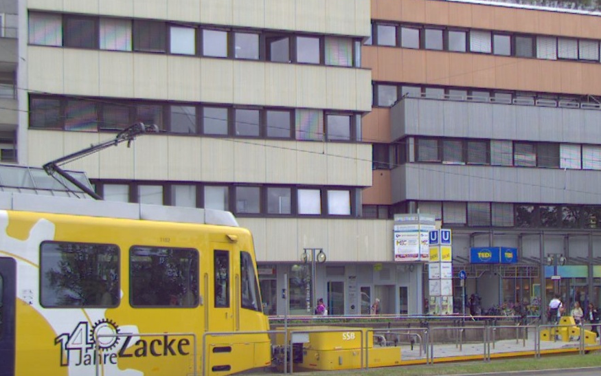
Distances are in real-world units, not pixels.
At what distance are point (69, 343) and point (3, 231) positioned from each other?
226cm

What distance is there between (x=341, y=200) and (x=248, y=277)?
21.6 metres

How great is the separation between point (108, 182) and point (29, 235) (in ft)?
70.7

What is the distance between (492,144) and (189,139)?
20218 millimetres

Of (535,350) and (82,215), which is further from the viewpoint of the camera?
(535,350)

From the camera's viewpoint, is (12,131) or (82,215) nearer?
(82,215)

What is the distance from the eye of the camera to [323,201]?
35726 millimetres

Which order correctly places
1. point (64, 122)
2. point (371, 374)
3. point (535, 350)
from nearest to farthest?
point (371, 374)
point (535, 350)
point (64, 122)

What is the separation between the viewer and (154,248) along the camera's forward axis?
16050 millimetres

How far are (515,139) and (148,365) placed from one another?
3580 cm

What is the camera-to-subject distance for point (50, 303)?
12.1 m

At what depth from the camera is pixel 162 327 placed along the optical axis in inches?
519

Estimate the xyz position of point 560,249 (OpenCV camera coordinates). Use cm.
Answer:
(1662, 386, 4353)

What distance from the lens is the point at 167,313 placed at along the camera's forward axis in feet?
43.8

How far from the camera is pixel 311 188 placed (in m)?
35.8

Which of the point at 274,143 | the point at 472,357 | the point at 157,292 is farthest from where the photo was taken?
the point at 274,143

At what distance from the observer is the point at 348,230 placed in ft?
116

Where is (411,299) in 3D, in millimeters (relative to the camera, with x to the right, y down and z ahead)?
(6324, 6087, 38285)

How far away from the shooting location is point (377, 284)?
128ft

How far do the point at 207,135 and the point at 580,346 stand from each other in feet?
65.6

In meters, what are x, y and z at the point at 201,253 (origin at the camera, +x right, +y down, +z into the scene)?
(-2.06, 1.30, 13.96)

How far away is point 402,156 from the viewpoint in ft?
138

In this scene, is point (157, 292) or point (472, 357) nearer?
point (157, 292)
